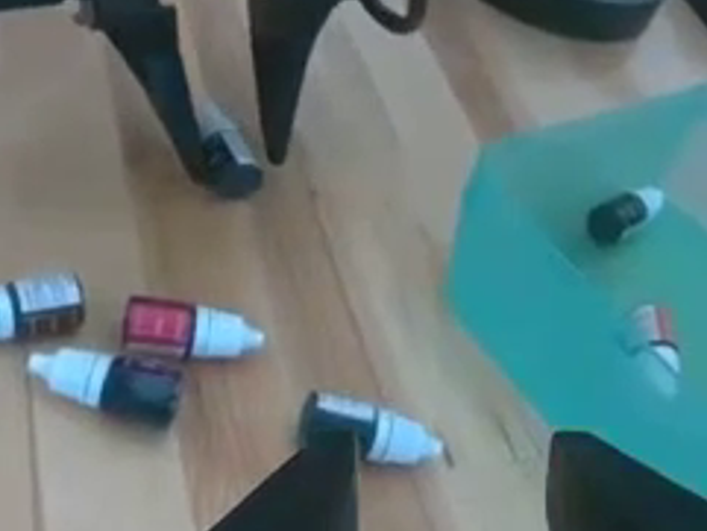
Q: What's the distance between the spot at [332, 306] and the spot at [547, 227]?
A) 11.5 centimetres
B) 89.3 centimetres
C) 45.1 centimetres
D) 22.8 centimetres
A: A
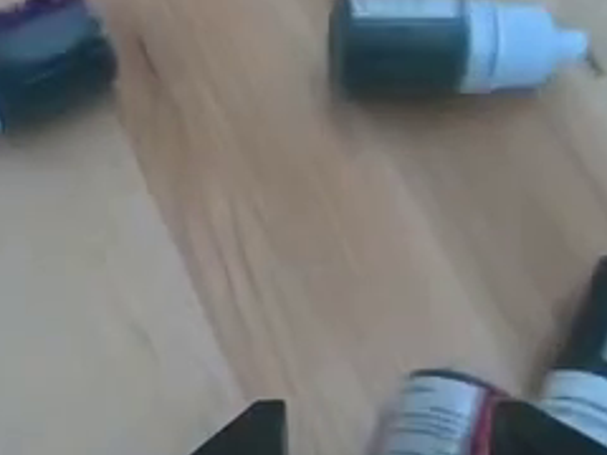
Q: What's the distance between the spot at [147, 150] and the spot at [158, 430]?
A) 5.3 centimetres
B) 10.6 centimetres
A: A
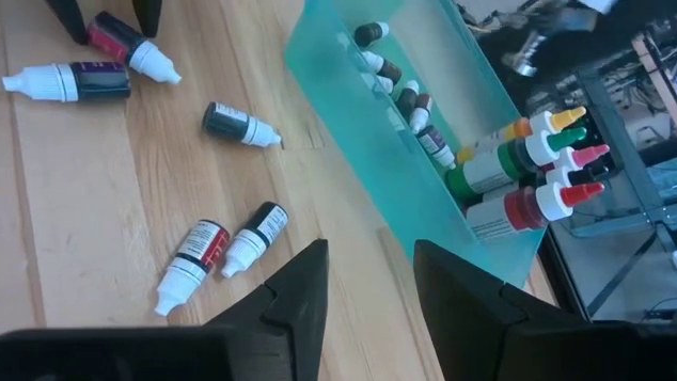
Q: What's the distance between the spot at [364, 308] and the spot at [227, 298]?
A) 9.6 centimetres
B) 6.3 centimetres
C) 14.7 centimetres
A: A
